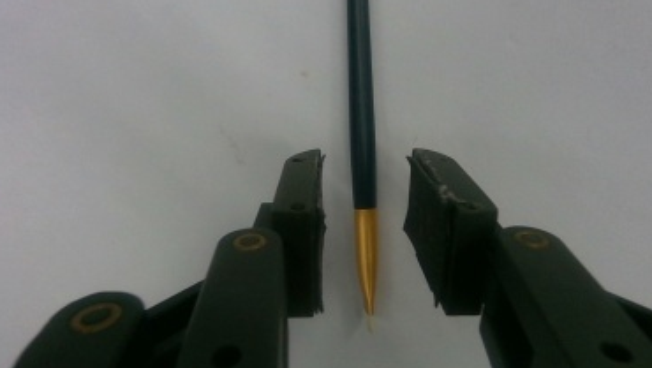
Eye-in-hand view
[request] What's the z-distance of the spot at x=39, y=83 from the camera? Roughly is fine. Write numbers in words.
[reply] thirteen centimetres
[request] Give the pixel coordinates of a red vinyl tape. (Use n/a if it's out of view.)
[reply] n/a
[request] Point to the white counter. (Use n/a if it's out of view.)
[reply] x=108, y=88
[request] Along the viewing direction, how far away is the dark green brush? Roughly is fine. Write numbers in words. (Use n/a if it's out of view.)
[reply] twelve centimetres
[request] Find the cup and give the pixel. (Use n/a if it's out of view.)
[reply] n/a
